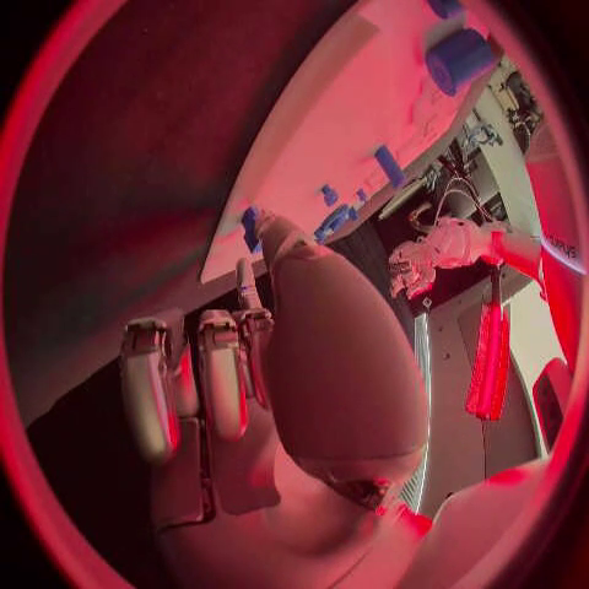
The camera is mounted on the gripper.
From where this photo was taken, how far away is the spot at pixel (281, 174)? about 4.0 inches
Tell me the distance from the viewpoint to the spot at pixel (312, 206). about 7.3 inches
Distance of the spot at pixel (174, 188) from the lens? about 2.7 inches
